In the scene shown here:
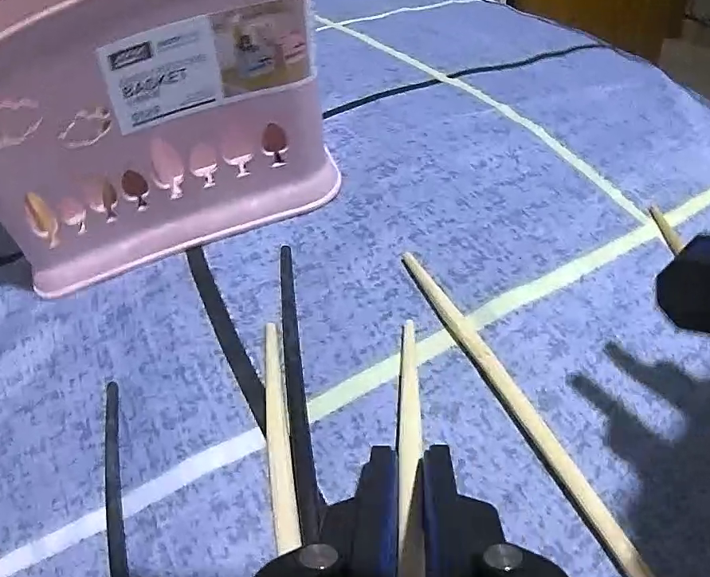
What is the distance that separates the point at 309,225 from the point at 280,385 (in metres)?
0.071

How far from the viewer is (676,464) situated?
11.2 centimetres

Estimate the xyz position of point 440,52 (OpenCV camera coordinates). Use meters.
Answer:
(0.054, -0.163, 0.306)

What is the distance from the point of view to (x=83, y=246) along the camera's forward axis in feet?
0.585

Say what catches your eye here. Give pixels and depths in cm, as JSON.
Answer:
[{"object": "pink basket", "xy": [132, 151], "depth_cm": 16.0}]

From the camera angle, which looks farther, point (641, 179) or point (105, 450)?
point (641, 179)

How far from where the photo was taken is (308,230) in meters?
0.188

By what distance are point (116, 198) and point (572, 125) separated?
219 millimetres

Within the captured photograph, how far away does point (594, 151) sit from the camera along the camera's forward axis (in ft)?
0.705

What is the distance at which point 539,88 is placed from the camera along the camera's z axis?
26.1 cm

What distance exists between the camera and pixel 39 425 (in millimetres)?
140

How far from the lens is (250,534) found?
114mm

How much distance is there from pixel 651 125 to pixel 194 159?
238 mm

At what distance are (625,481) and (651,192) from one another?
142 mm

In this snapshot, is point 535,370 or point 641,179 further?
point 641,179

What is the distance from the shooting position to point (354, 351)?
150 millimetres

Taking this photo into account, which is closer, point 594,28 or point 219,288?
point 219,288

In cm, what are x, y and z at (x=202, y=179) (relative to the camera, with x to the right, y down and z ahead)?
(-5.9, -4.2, 17.9)
